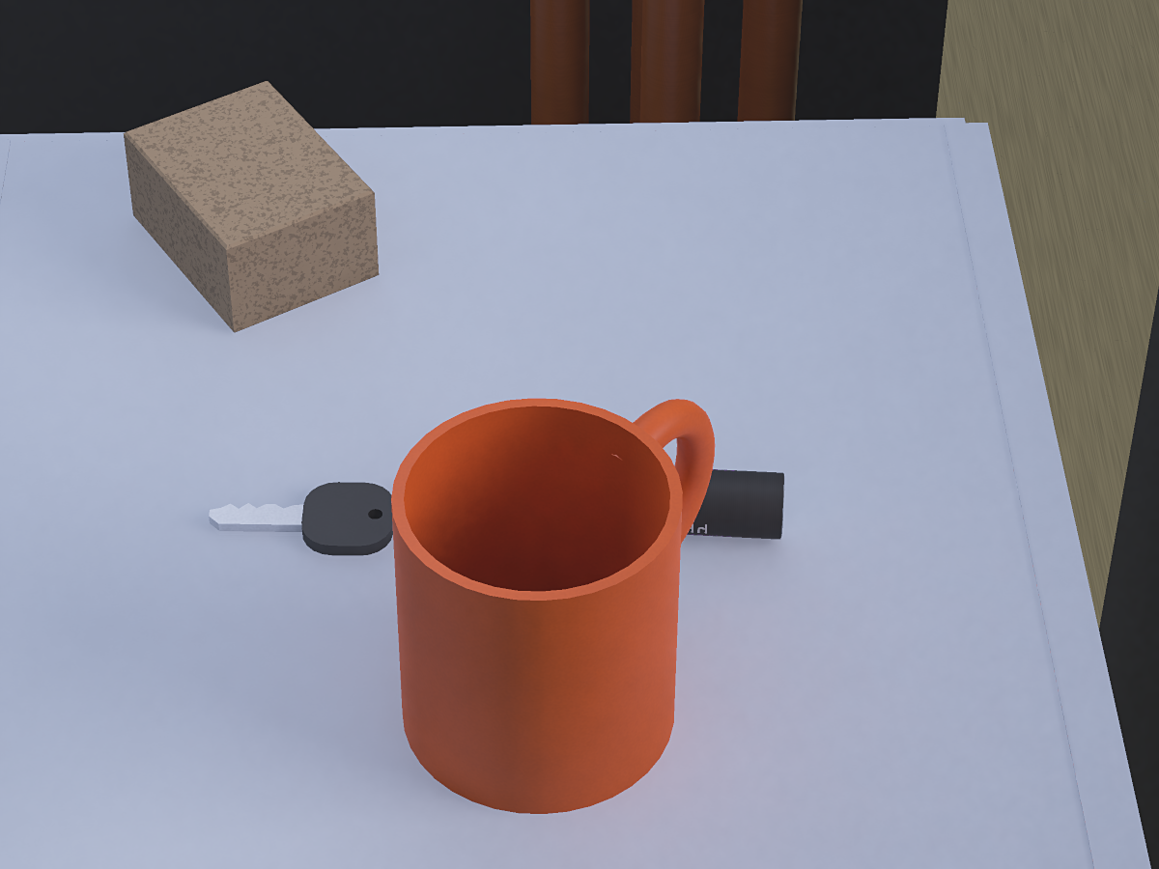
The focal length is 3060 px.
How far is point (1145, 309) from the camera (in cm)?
267.8
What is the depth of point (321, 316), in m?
0.908
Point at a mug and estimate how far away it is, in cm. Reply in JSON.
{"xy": [554, 658], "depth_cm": 72.9}
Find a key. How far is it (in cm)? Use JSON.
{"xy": [322, 518], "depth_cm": 83.9}
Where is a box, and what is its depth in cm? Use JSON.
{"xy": [252, 205], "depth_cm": 89.3}
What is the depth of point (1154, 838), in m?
1.747
